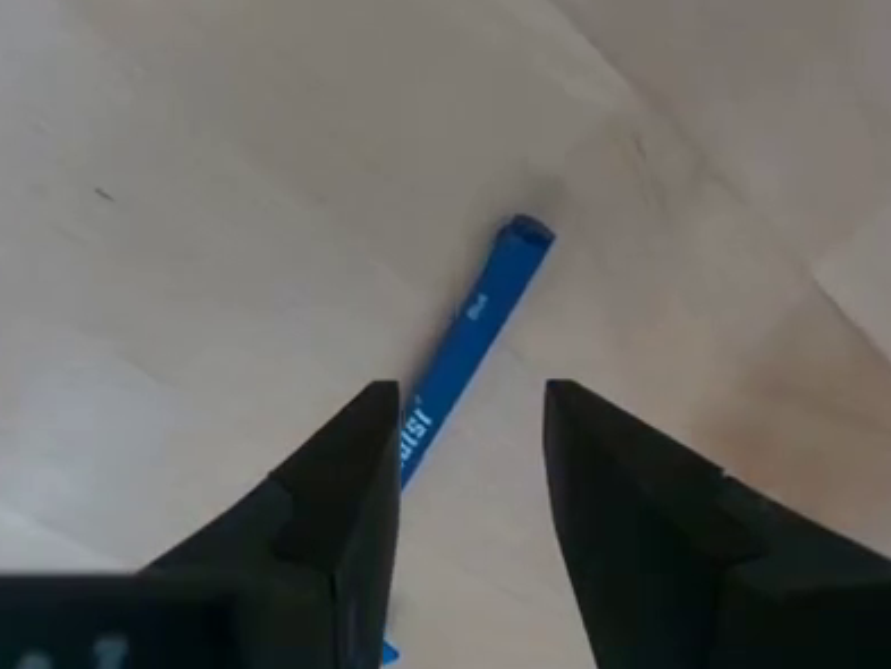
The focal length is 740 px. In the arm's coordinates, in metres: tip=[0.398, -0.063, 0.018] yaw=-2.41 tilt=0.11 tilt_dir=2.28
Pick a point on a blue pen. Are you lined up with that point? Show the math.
Blue pen: pixel (456, 341)
Spot straight below the gripper: (481, 336)
Gap right in the image: about -0.005 m
Gap up in the image: about -0.001 m
Image right, in the arm's axes = (cos(yaw), sin(yaw)) = (cos(-2.41), sin(-2.41)) = (-0.744, -0.668)
Image up, in the arm's axes = (-sin(yaw), cos(yaw)) = (0.668, -0.744)
Move = gap right * image right + gap up * image up = -0.005 * (-0.744, -0.668) + (-0.001) * (0.668, -0.744) = (0.003, 0.004) m
Target = tip + move = (0.398, -0.063) + (0.003, 0.004) = (0.401, -0.059) m
Distance to move = sqrt(0.003^2 + 0.004^2) = 0.005 m
Lined up (within 0.02 m)? 0.005 < 0.02, so yes
